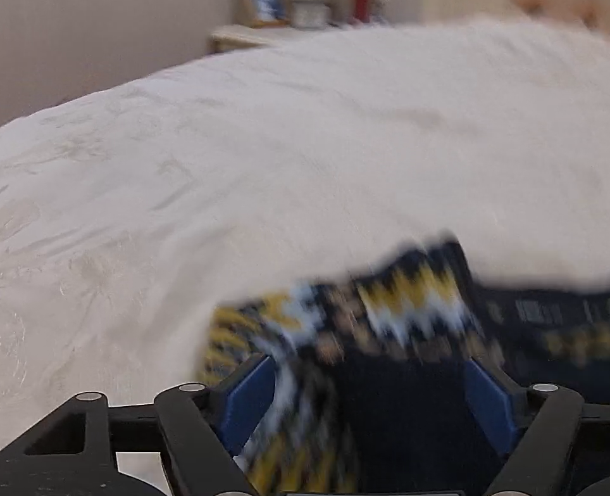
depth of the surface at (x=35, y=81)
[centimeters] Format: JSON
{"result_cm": 100}
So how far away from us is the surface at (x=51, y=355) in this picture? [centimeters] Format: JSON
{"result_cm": 23}
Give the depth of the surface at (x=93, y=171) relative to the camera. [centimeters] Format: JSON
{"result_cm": 38}
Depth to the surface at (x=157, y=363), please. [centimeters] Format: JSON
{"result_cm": 23}
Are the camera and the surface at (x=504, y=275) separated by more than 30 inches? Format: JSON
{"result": false}
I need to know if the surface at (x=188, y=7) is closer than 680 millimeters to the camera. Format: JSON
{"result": false}
